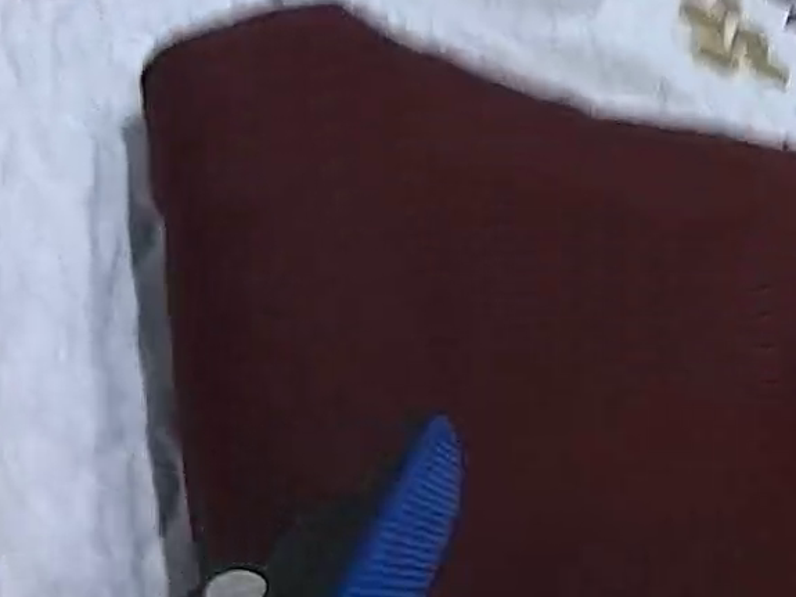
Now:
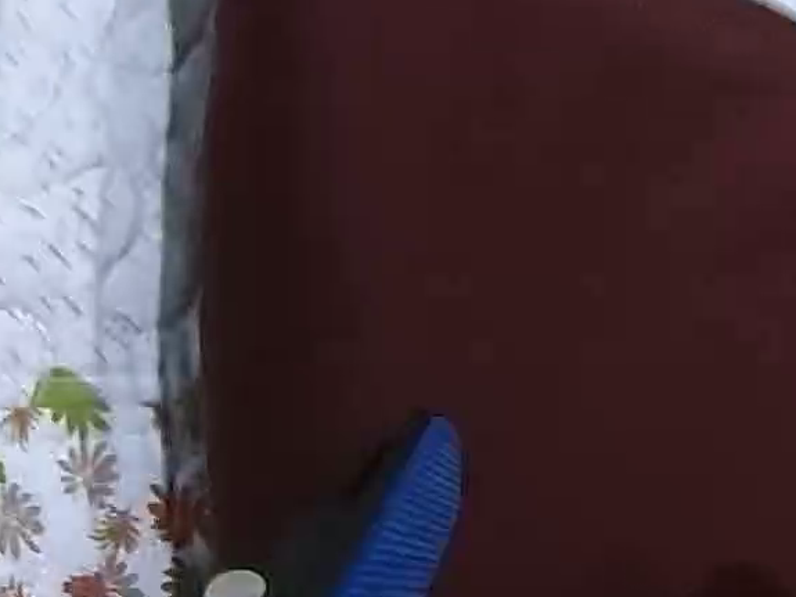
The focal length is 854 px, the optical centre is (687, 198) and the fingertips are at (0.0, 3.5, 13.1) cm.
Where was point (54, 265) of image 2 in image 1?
[94, 555]
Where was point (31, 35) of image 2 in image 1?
[32, 298]
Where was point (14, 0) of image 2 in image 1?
[10, 259]
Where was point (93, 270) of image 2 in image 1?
[132, 555]
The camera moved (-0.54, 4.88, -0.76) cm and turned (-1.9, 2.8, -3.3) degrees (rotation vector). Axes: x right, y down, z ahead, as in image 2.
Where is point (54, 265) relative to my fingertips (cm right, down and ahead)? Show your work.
Match in image 1: (94, 555)
Lens distortion: too large to triangulate
Depth by eye: about 14.1 cm
Right of the camera: about -13.1 cm
Down from the camera: about 1.4 cm
Offset = (right, down, depth) - fingertips = (-13.1, 1.4, 14.1) - (0.0, 3.5, 13.1) = (-13.1, -2.1, 1.0) cm
Between the fingers? no
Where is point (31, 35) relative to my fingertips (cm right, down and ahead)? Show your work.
Match in image 1: (32, 298)
Lens distortion: too large to triangulate
Depth by eye: about 15.6 cm
Right of the camera: about -15.6 cm
Down from the camera: about -3.9 cm
Offset = (right, down, depth) - fingertips = (-15.6, -3.9, 15.6) - (0.0, 3.5, 13.1) = (-15.6, -7.4, 2.5) cm
Between the fingers? no
